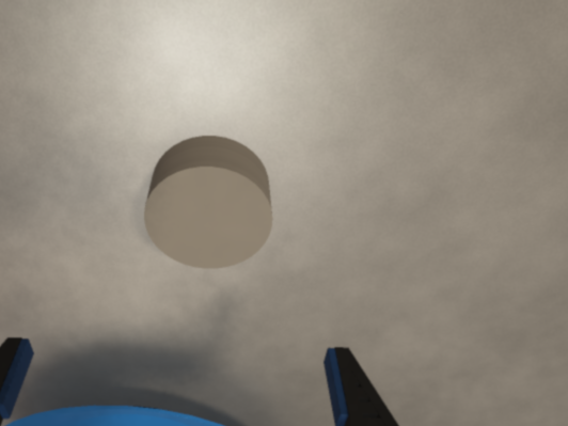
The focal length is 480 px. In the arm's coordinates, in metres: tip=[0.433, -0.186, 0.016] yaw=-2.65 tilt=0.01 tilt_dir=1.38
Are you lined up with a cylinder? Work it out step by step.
Cylinder: at (208, 203)
Going straight down, the gripper lands at: (190, 238)
Offset right in the image ~ 0.007 m
Offset up in the image ~ 0.017 m
Image right, in the arm's axes = (cos(yaw), sin(yaw)) = (cos(-2.65), sin(-2.65)) = (-0.882, -0.472)
Image up, in the arm's axes = (-sin(yaw), cos(yaw)) = (0.472, -0.882)
Move = offset right * image right + offset up * image up = 0.007 * (-0.882, -0.472) + 0.017 * (0.472, -0.882) = (0.002, -0.018) m
Goal = tip + move = (0.433, -0.186) + (0.002, -0.018) = (0.435, -0.204) m
Length of the move = sqrt(0.002**2 + (-0.018)**2) = 0.018 m
Lined up (within 0.02 m)? 0.018 < 0.02, so yes
